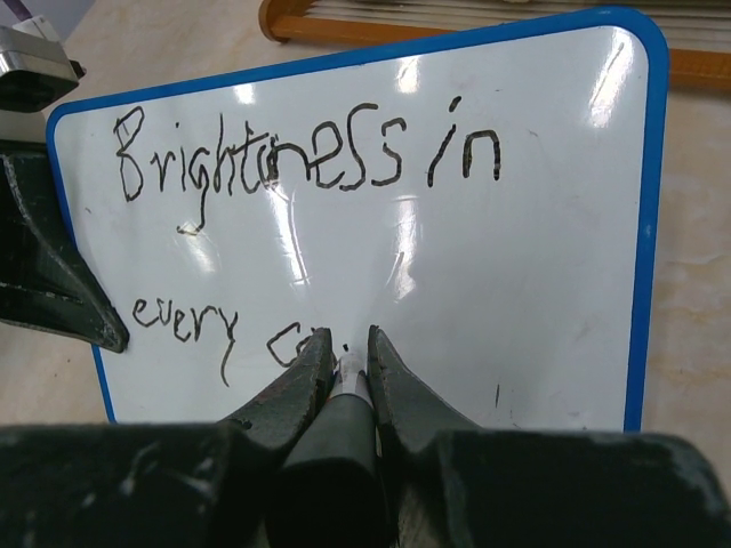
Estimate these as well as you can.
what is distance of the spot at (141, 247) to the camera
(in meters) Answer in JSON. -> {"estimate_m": 0.248}
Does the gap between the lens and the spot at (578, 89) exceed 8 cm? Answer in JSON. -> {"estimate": true}
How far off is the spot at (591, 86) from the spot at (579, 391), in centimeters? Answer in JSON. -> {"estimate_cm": 11.6}
